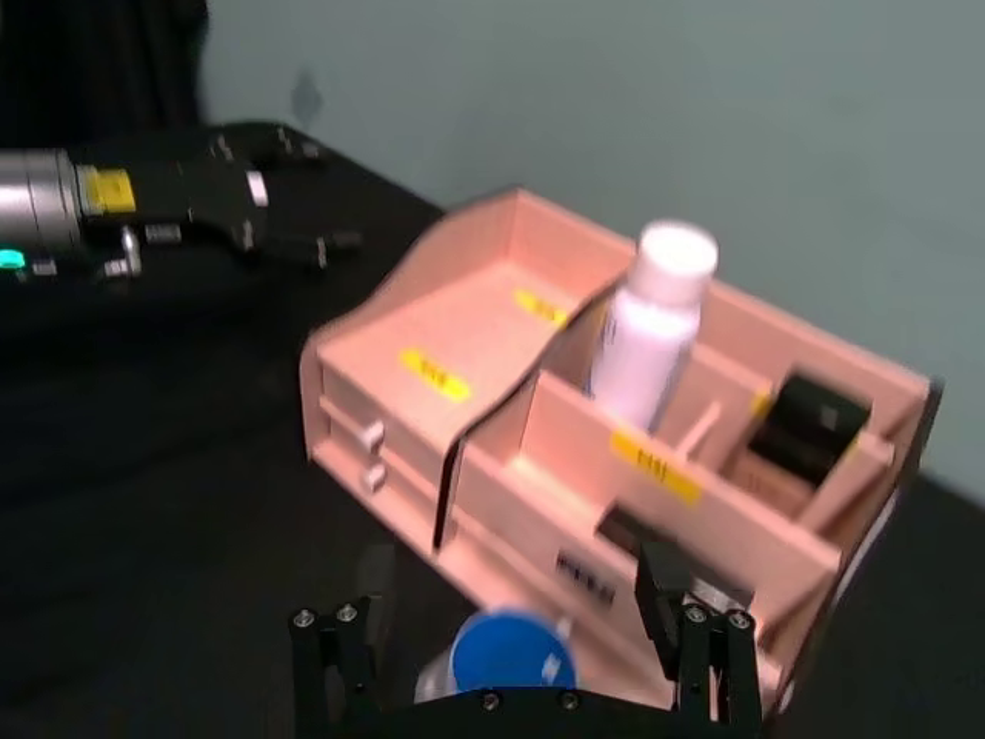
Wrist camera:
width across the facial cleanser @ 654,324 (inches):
1.6
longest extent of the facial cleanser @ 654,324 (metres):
0.097
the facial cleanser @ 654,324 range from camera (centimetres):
26.9
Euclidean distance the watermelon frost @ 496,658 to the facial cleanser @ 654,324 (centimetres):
15.8
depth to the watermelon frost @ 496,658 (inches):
9.8
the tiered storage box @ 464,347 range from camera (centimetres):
36.1
